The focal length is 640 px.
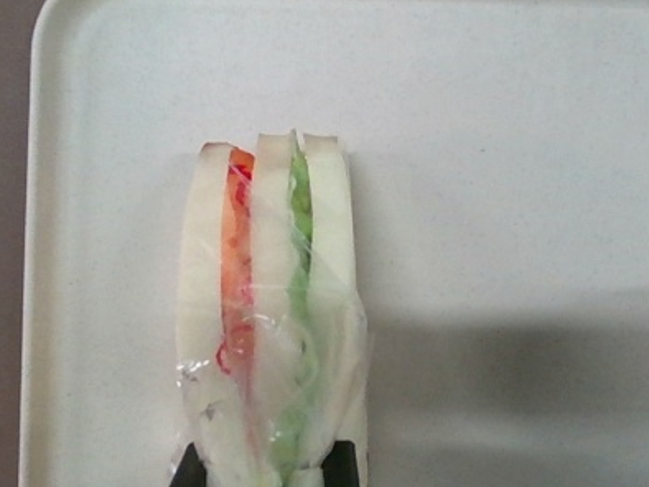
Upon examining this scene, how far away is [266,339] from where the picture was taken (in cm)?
15.7

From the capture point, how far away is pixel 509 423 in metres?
0.224

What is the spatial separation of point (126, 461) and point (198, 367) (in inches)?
3.93

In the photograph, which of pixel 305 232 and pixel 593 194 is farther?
pixel 593 194

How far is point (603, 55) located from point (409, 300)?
4.16 inches

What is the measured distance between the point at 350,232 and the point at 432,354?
6.4cm

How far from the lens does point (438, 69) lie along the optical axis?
0.220 m

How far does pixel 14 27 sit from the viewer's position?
0.231 m

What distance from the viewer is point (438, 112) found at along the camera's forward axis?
0.724 feet

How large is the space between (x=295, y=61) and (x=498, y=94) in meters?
0.071

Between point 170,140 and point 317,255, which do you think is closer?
point 317,255

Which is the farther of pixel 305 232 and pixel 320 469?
pixel 305 232

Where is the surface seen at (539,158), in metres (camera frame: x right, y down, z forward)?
(0.073, -0.029, 0.219)

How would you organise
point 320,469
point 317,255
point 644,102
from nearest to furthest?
point 320,469 < point 317,255 < point 644,102

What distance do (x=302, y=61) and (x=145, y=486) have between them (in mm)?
164

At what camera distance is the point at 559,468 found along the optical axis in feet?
0.734

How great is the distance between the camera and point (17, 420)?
0.239 metres

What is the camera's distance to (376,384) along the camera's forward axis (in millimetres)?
226

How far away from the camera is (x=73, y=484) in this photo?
23.5cm

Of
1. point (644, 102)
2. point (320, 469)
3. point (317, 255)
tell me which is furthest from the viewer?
point (644, 102)

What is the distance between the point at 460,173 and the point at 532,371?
0.073 metres

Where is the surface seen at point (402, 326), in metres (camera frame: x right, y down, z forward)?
(0.027, 0.029, 0.224)

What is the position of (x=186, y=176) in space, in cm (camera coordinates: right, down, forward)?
(-4.9, -2.4, 22.7)
